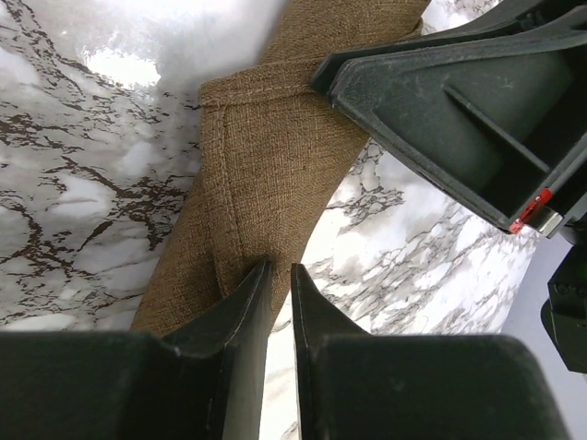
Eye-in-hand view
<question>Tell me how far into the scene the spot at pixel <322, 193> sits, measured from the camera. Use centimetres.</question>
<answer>about 14.9 cm</answer>
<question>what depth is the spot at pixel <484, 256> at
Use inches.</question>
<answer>about 18.8 in</answer>
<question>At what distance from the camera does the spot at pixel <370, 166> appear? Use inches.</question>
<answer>about 9.2 in</answer>
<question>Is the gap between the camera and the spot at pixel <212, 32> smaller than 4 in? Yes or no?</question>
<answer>no</answer>
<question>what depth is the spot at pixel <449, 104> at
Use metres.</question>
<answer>about 0.113 m</answer>
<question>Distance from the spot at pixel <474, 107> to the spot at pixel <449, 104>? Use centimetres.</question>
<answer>about 0.8 cm</answer>
